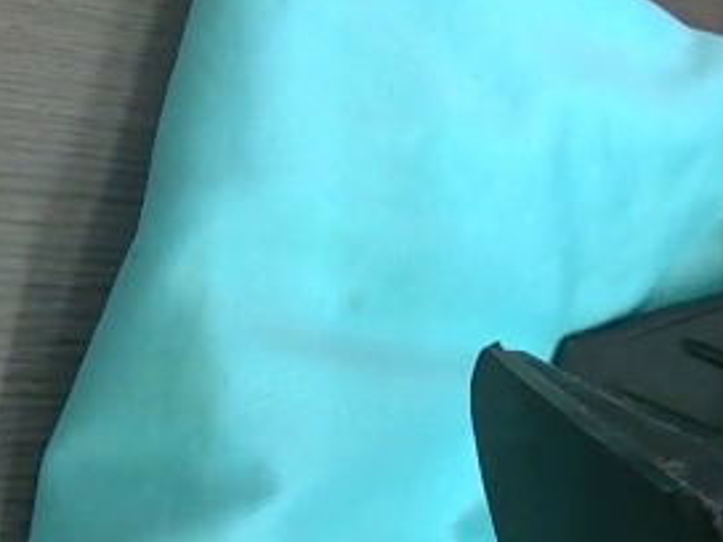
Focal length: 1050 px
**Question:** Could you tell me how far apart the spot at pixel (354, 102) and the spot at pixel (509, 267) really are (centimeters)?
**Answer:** Looks like 6.3 centimeters.

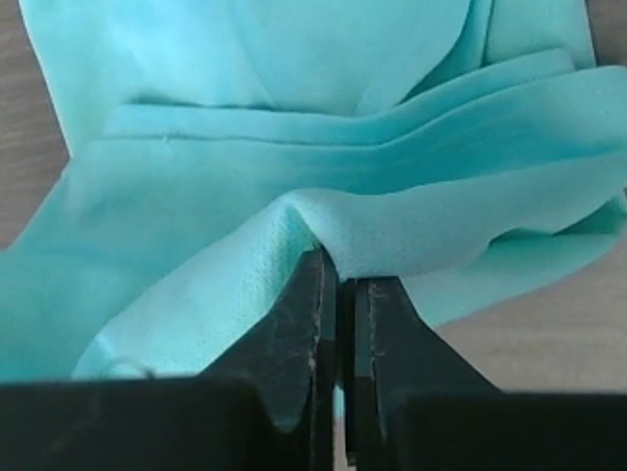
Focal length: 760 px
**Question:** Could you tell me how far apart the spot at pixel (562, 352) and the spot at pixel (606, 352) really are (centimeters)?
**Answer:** Looks like 1.5 centimeters.

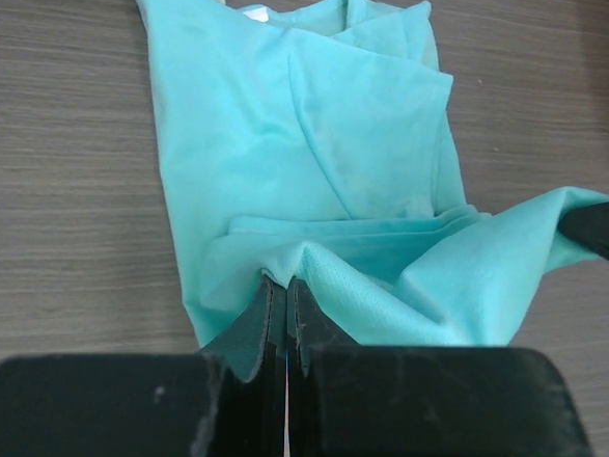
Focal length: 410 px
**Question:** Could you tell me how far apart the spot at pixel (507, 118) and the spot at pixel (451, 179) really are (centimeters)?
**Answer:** Looks like 9.5 centimeters.

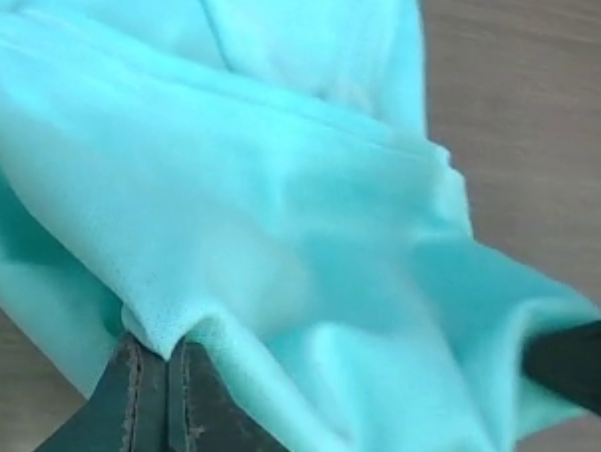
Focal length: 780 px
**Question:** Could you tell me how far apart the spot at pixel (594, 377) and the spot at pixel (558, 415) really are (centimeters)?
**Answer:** Looks like 1.9 centimeters.

